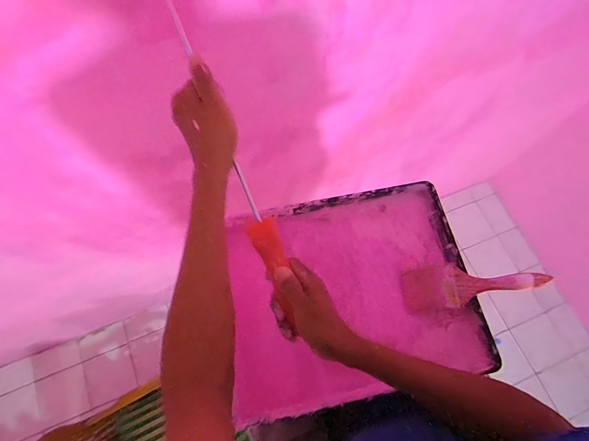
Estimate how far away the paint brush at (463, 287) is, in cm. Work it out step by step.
Opposite edges: (404, 303), (550, 275)
Real span across the line of sight: about 20.8 cm
Span in the image = sqrt((550 - 404)^2 + (303 - 275)^2) = 149 px
Focal length: about 330 px
Depth = focal length * real span / span in the image = 330 * 20.8 / 149 = 46.1 cm
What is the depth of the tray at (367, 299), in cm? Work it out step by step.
Opposite edges: (233, 410), (498, 352)
Real span across the line of sight: about 40.9 cm
Span in the image = sqrt((498 - 233)^2 + (410 - 352)^2) = 271 px
Depth = focal length * real span / span in the image = 330 * 40.9 / 271 = 49.8 cm
